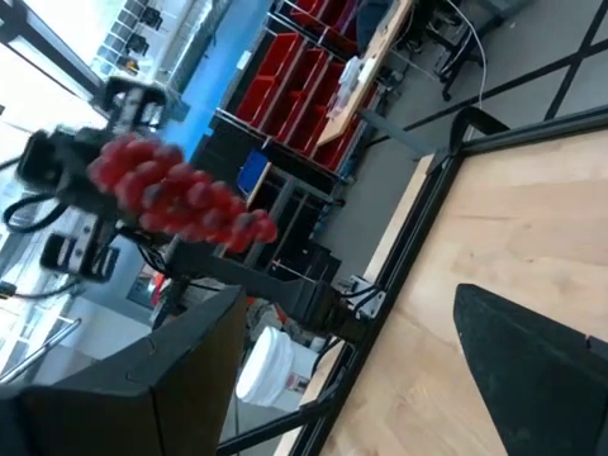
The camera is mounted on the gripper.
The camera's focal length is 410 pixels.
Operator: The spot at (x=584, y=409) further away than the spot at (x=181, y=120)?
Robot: nope
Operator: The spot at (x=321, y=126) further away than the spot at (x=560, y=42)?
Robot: yep
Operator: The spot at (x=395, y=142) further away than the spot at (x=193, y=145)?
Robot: nope
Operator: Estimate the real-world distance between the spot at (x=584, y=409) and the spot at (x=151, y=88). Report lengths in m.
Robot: 0.39
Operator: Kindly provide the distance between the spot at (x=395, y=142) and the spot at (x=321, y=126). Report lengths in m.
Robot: 0.95
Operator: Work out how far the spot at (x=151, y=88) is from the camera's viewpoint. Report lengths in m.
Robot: 0.37
